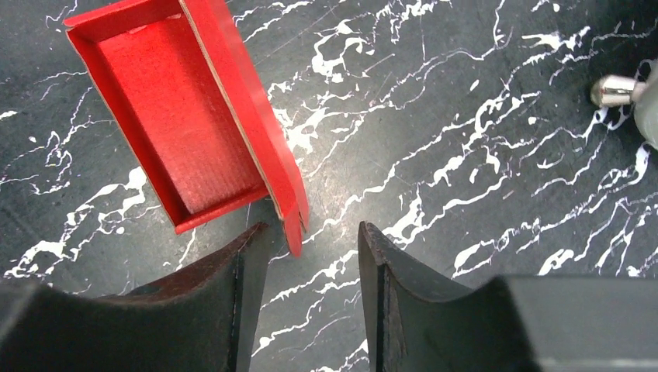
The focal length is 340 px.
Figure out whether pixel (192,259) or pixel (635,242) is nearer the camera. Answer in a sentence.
Between pixel (192,259) and pixel (635,242), the nearer to the camera turns out to be pixel (192,259).
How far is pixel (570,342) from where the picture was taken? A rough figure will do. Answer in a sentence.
Measured from the camera, pixel (570,342) is 3 cm away.
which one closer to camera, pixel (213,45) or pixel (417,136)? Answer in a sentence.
Looking at pixel (213,45) and pixel (417,136), the camera sits closer to pixel (213,45).
